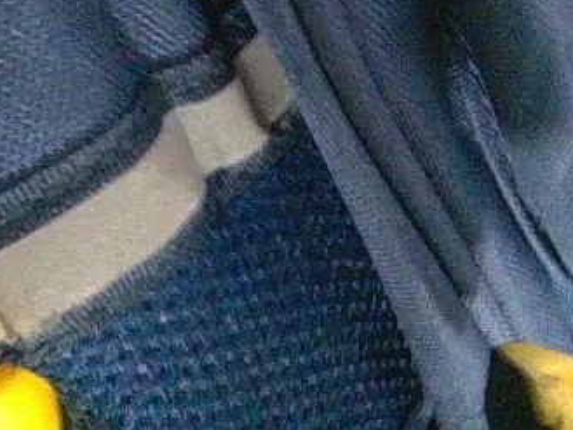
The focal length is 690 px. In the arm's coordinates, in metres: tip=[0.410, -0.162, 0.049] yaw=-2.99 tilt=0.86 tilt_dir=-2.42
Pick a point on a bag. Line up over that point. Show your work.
Bag: pixel (237, 369)
Spot straight below the gripper: (271, 382)
Error right in the image ~ -0.006 m
Error up in the image ~ 0.003 m
Image right, in the arm's axes = (cos(yaw), sin(yaw)) = (cos(-2.99), sin(-2.99)) = (-0.989, -0.151)
Image up, in the arm's axes = (-sin(yaw), cos(yaw)) = (0.151, -0.989)
Move = error right * image right + error up * image up = -0.006 * (-0.989, -0.151) + 0.003 * (0.151, -0.989) = (0.006, -0.002) m
New position = tip + move = (0.410, -0.162) + (0.006, -0.002) = (0.416, -0.164) m
Length of the move = sqrt(0.006**2 + (-0.002)**2) = 0.006 m
Lined up to begin with (within 0.02 m)? 0.006 < 0.02, so yes
